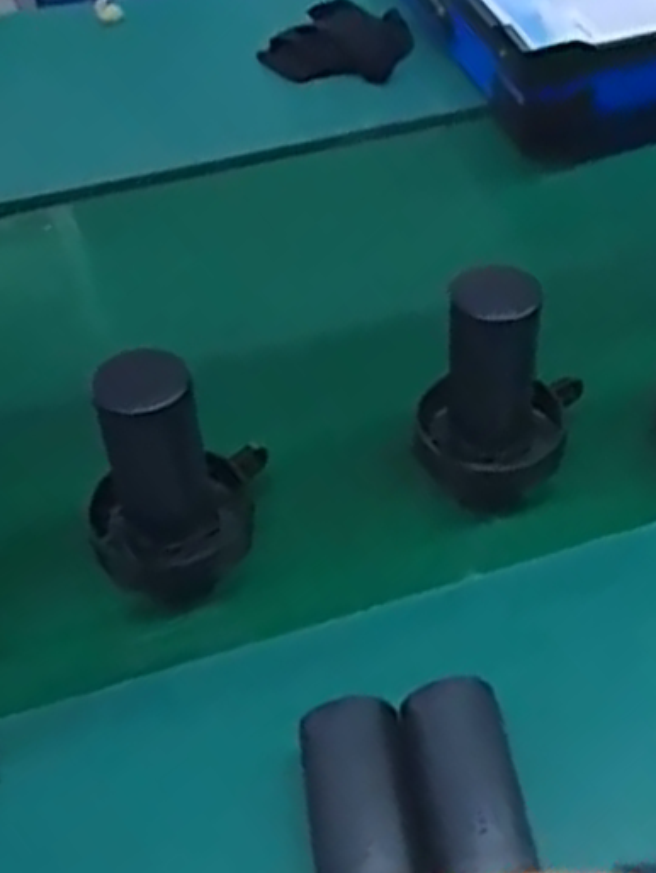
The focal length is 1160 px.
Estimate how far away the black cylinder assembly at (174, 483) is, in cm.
68.5
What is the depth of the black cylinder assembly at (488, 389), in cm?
73.1
